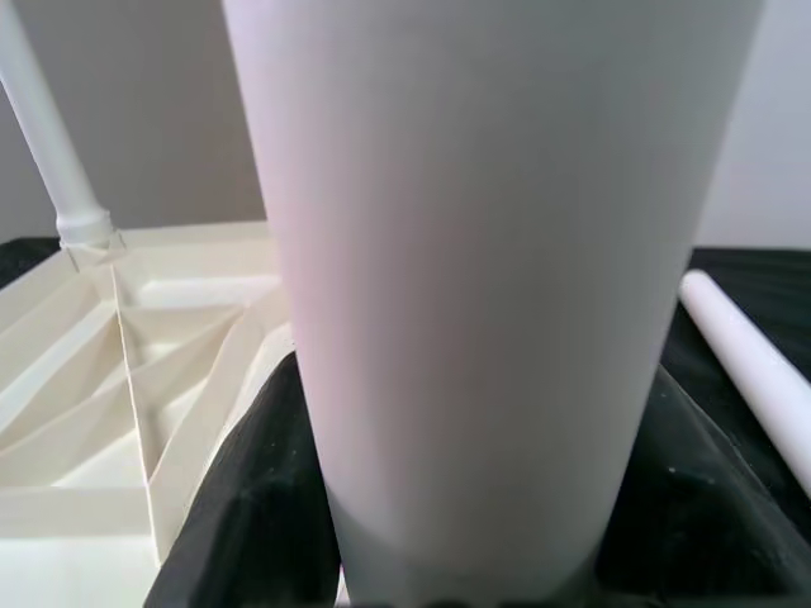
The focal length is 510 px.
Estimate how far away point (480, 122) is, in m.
0.044
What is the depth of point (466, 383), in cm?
5.5
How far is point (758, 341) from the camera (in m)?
0.273
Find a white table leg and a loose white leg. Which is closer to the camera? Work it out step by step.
White table leg: pixel (494, 253), depth ≈ 4.9 cm
Loose white leg: pixel (748, 367), depth ≈ 25.8 cm
Compare the depths: 4.9 < 25.8
Closer: white table leg
